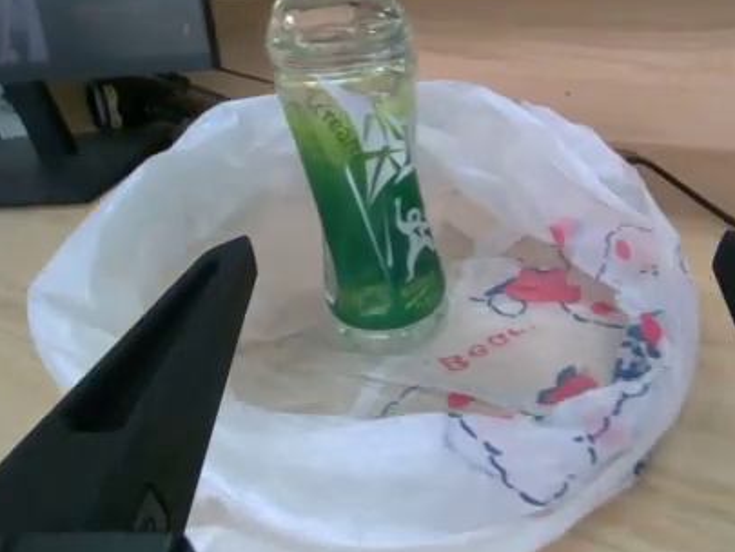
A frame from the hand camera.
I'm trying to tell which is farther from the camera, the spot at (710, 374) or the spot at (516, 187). spot at (516, 187)
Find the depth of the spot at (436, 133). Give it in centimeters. 38.1
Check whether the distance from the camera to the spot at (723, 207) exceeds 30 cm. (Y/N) Y
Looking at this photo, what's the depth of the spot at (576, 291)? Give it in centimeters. 35.9
